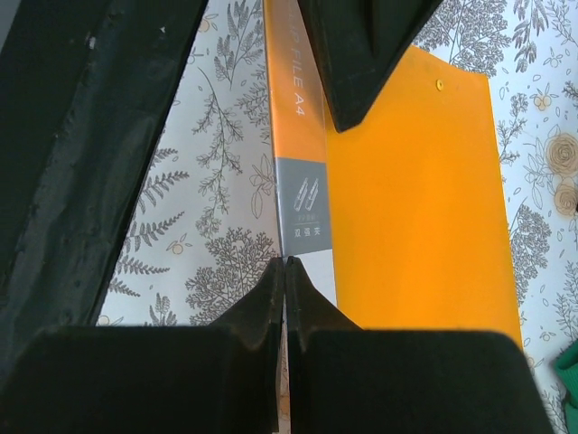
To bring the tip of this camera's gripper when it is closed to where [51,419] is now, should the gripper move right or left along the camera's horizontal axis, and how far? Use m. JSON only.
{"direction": "left", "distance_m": 0.018}

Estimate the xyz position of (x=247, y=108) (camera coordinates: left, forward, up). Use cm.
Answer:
(3.2, 27.6, 8.8)

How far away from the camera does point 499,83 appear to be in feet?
1.015

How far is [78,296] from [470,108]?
31.8cm

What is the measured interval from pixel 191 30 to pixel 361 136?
17.9cm

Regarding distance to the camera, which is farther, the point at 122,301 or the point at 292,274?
the point at 122,301

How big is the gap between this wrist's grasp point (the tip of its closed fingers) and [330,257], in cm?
2.4

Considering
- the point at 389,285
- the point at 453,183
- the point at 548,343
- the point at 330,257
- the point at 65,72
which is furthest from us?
the point at 548,343

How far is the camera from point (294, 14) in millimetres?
141

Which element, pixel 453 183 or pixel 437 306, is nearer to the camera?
pixel 437 306

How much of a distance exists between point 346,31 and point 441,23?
228 mm

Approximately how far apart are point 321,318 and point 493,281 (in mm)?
221

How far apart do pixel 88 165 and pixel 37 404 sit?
0.873ft

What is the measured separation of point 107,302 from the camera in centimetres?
25.5

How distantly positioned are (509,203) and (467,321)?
0.436 ft

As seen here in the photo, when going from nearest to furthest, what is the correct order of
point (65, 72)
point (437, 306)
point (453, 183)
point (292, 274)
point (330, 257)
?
1. point (292, 274)
2. point (330, 257)
3. point (437, 306)
4. point (453, 183)
5. point (65, 72)

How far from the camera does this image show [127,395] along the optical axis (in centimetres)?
3.0

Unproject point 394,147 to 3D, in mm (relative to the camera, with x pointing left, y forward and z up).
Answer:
(-60, 202, 42)

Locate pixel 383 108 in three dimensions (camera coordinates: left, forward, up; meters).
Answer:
(-0.053, 0.200, 0.064)

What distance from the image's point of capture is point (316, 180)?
15.4cm

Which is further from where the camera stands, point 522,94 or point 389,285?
point 522,94

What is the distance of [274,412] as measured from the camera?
0.229 ft

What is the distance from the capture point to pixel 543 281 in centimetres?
30.6

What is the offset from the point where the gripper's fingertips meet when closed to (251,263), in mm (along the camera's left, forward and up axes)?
(27, 122, -13)

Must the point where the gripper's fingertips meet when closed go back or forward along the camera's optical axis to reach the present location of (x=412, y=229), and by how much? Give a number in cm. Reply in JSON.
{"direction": "forward", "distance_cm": 5.6}

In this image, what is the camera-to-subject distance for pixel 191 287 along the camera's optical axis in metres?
0.264

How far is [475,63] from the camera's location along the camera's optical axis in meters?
0.306
